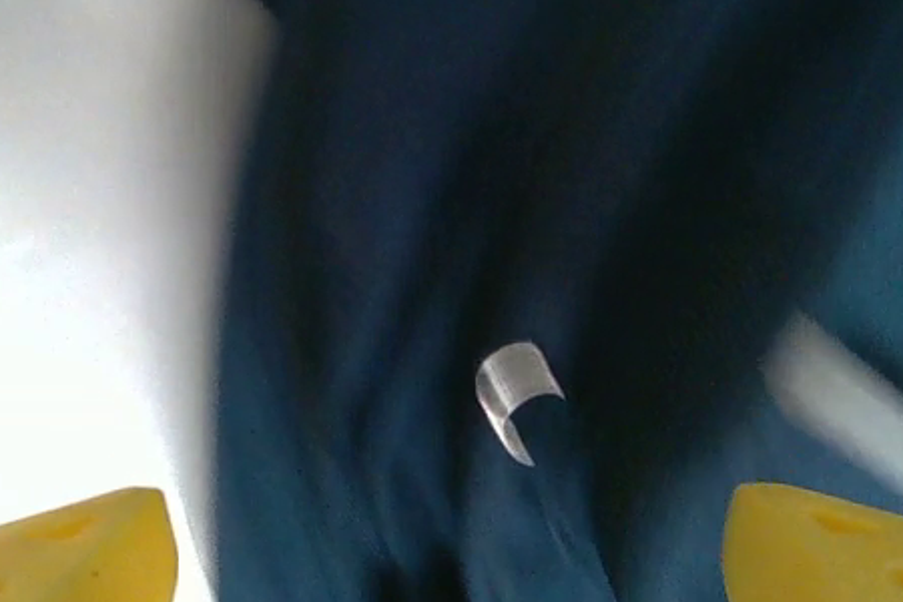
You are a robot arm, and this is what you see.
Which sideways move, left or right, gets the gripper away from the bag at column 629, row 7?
left

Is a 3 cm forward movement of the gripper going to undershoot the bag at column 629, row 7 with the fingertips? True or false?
True

